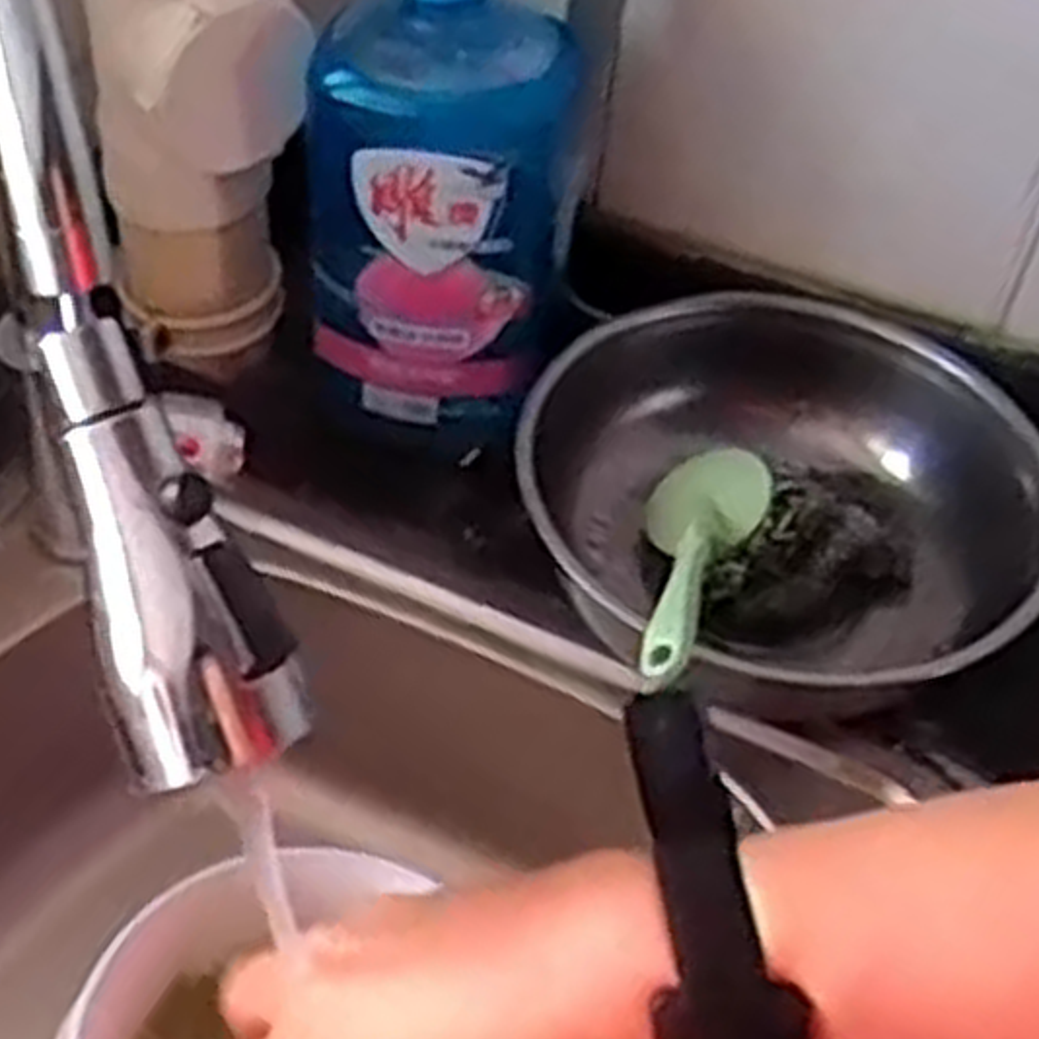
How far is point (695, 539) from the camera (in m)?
0.579
